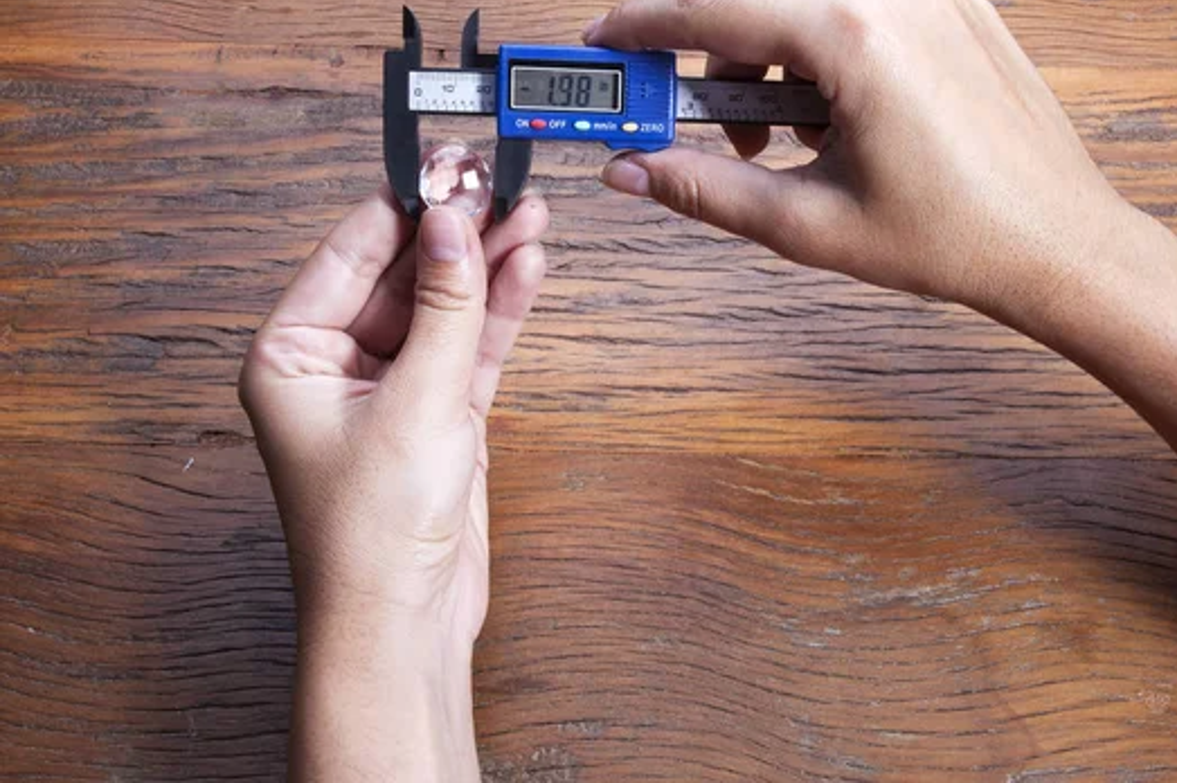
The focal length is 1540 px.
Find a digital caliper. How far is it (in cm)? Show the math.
Position in the image: (565, 102)
Opposite edges: (385, 111), (827, 102)
Apparent span = √((827 − 385)² + (111 − 102)²) = 442 px
Real span ≈ 12.7 cm
Distance = focal length × real span / apparent span = 1540 × 12.7 / 442 = 44.2 cm
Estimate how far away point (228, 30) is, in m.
0.52
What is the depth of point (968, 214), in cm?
42.0
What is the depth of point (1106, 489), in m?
0.49
